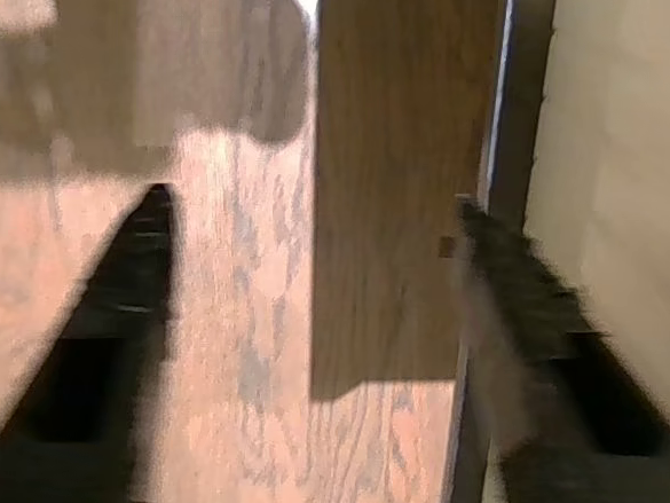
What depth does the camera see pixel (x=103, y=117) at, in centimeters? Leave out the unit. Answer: 49.0
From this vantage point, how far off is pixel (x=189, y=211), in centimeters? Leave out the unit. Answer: 52.3
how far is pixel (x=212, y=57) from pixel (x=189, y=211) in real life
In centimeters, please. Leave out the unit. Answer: 10.9
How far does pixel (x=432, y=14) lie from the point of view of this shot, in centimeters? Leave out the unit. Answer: 49.0
